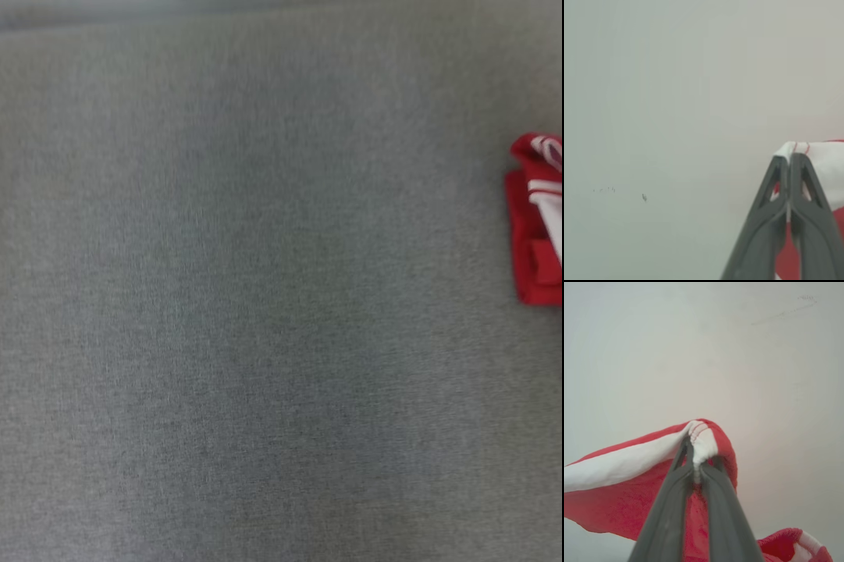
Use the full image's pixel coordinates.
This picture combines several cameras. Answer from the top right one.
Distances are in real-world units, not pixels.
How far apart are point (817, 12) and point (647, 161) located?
0.225 metres

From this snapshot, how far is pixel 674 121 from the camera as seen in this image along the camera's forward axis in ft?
1.000

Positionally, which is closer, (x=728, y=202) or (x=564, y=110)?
(x=564, y=110)

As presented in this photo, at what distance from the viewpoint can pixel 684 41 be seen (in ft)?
0.929

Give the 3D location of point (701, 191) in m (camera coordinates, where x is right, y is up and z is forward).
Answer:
(-0.002, -0.054, 0.331)

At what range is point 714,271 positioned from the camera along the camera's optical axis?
367 mm

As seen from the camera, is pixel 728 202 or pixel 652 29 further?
pixel 728 202

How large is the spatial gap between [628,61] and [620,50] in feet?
0.037

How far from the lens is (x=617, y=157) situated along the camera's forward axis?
31.3 cm

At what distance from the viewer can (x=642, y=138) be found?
309 millimetres

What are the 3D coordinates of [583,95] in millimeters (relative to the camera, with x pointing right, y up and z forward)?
(-102, 39, 293)

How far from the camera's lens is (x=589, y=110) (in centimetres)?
29.8

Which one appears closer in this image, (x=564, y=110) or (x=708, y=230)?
(x=564, y=110)

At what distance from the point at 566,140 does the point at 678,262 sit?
173 millimetres

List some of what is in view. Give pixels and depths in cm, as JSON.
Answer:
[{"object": "pale wall", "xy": [639, 42], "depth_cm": 28.2}]

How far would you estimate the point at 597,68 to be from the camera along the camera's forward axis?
28.6cm

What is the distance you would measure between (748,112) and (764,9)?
10.1 cm

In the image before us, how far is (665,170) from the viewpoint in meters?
0.320
